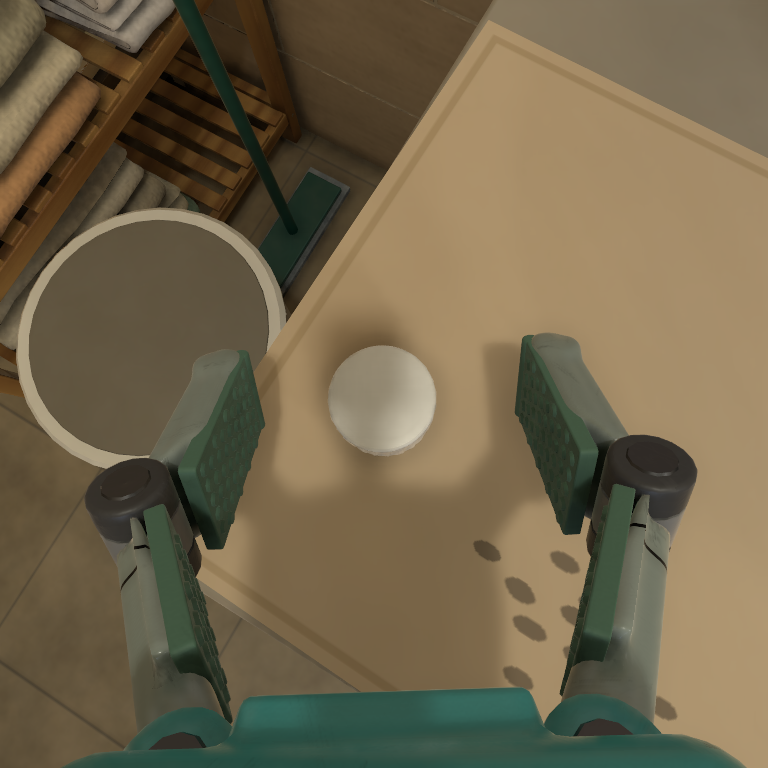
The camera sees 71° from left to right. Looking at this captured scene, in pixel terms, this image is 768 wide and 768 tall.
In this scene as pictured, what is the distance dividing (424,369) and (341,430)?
0.03m

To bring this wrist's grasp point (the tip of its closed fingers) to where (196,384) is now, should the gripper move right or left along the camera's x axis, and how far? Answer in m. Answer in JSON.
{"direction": "left", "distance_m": 0.044}

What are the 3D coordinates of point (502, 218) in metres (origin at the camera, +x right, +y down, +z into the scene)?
(0.043, -0.060, 0.196)

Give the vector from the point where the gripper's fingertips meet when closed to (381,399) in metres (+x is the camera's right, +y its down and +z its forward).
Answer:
(-0.002, 0.000, 0.025)

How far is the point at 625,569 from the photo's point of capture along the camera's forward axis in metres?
0.08

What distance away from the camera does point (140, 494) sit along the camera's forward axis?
9.6 centimetres

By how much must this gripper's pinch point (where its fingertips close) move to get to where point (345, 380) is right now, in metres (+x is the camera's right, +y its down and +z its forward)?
(-0.012, -0.006, 0.026)

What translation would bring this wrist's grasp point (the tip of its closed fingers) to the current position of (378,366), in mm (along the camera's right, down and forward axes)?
(-2, -10, 27)

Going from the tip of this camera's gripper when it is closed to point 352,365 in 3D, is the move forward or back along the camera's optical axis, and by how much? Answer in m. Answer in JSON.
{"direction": "forward", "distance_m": 0.027}

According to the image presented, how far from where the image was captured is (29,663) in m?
0.86

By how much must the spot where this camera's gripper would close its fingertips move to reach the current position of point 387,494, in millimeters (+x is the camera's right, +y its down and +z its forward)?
(0, 32, 44)

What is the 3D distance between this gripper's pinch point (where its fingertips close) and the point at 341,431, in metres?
0.03

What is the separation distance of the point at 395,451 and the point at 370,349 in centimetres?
3.2

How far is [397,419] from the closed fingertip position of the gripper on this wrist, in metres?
0.03

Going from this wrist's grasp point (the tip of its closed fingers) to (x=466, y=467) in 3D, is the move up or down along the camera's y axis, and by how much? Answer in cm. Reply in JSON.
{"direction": "down", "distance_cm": 2.3}

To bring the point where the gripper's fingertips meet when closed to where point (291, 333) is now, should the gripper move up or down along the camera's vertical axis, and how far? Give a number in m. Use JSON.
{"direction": "up", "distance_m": 0.022}

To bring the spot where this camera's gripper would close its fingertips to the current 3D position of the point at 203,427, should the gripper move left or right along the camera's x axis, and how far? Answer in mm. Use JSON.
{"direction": "left", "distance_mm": 38}

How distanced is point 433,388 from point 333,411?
0.100ft

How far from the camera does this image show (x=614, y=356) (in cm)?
18.5

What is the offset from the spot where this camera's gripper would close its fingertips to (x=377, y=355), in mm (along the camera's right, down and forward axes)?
(-3, -13, 27)
